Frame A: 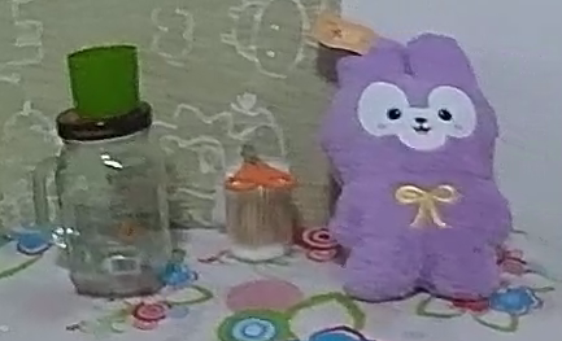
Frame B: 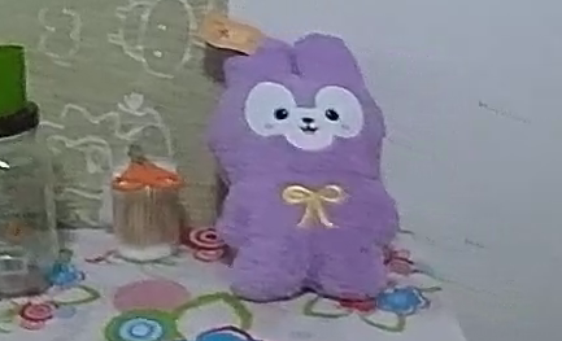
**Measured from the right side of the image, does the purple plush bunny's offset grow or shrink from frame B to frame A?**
shrink

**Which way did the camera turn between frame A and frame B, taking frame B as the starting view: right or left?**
left

